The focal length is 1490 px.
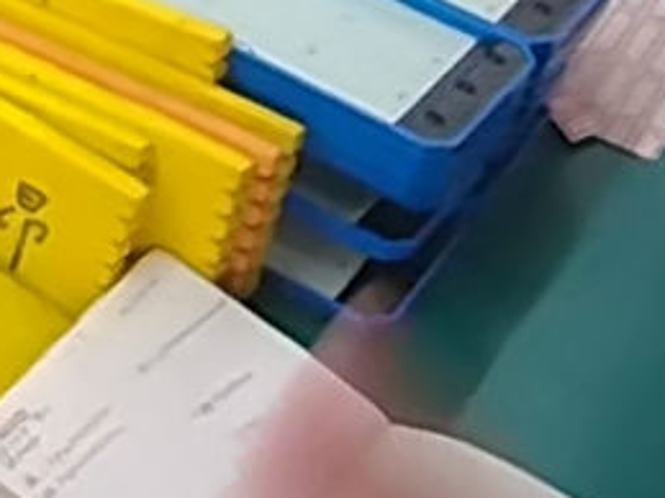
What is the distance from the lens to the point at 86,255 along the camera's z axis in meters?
0.584

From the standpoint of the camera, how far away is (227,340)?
0.577 metres

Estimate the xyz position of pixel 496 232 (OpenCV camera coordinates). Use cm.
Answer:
(7.6, -0.7, 70.9)

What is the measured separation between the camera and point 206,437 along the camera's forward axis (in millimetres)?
545

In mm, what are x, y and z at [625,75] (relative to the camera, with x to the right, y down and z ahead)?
(145, -85, 767)

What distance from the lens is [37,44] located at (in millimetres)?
606

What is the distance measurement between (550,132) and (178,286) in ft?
0.739

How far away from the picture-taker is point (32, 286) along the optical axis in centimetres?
59.5

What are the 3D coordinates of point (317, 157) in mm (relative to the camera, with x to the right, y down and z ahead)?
(-7, -37, 618)

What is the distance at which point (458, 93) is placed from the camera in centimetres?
61.9

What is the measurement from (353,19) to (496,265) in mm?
142

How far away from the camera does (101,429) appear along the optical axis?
538 millimetres

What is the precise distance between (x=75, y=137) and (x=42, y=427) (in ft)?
0.383

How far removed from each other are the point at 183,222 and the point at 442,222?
4.93 inches

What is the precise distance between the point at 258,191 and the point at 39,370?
0.113 metres

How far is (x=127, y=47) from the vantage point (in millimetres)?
611

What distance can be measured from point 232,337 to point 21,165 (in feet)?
0.348

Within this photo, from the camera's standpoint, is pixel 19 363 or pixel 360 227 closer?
pixel 19 363

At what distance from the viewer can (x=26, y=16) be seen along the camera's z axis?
2.024 ft
